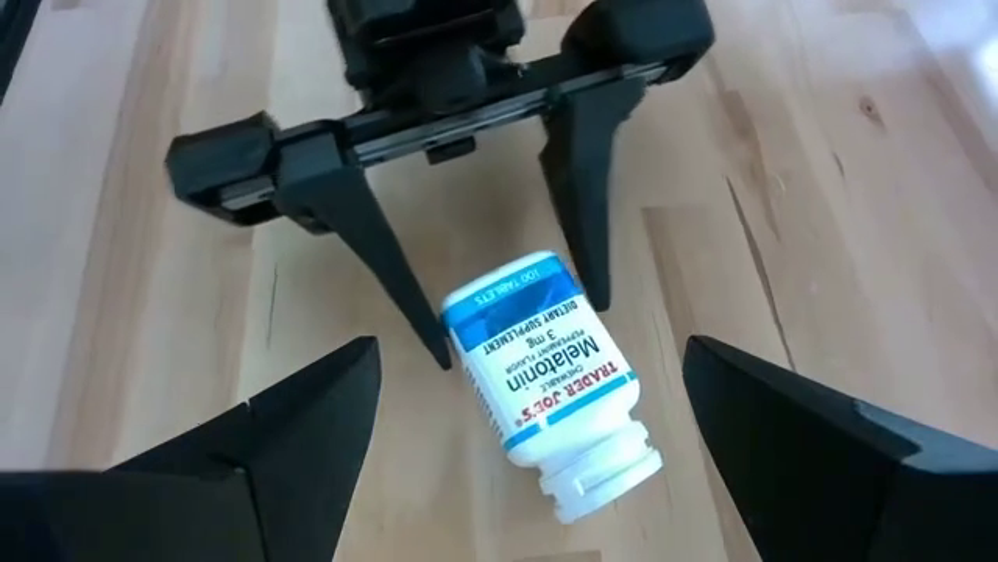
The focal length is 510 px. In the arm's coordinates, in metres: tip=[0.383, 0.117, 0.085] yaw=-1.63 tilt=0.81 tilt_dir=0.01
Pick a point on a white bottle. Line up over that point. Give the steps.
White bottle: pixel (552, 377)
Where the gripper would land: (541, 418)
Offset right in the image ~ 0.003 m
Offset up in the image ~ 0.013 m
Image right, in the arm's axes = (cos(yaw), sin(yaw)) = (cos(-1.63), sin(-1.63)) = (-0.059, -0.998)
Image up, in the arm's axes = (-sin(yaw), cos(yaw)) = (0.998, -0.059)
Move = offset right * image right + offset up * image up = 0.003 * (-0.059, -0.998) + 0.013 * (0.998, -0.059) = (0.013, -0.004) m
Goal = tip + move = (0.383, 0.117) + (0.013, -0.004) = (0.396, 0.113) m
Distance to move = sqrt(0.013**2 + (-0.004)**2) = 0.014 m
Lined up already (within 0.02 m)? 0.014 < 0.02, so yes
